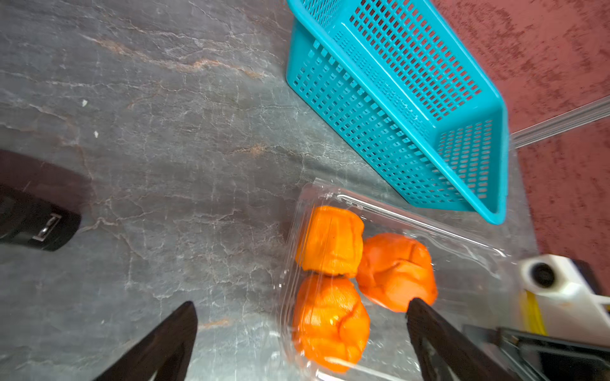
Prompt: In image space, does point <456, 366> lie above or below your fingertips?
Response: below

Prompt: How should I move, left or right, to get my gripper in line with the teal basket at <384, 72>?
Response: right

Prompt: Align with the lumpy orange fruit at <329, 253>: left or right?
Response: right

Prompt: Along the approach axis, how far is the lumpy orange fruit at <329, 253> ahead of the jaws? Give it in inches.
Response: about 3.4 in

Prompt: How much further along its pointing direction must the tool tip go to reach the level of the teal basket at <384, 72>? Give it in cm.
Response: about 39.8 cm

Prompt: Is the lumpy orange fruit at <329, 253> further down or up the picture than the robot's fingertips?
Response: up

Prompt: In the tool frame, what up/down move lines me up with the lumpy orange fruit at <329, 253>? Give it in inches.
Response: down: 1.9 in

